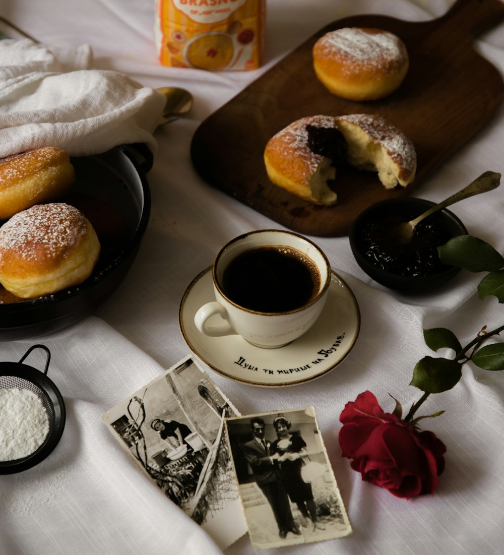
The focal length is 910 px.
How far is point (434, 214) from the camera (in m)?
0.746
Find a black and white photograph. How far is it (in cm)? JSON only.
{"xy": [184, 445], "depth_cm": 63.3}
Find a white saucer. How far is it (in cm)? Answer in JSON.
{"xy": [282, 358], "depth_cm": 67.5}
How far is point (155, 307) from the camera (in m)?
0.730
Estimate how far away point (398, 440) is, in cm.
59.5
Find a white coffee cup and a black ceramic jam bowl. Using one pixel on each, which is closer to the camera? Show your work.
White coffee cup: at (256, 319), depth: about 63.9 cm
Black ceramic jam bowl: at (408, 213), depth: about 75.7 cm
Depths: 63.9 < 75.7
Closer: white coffee cup
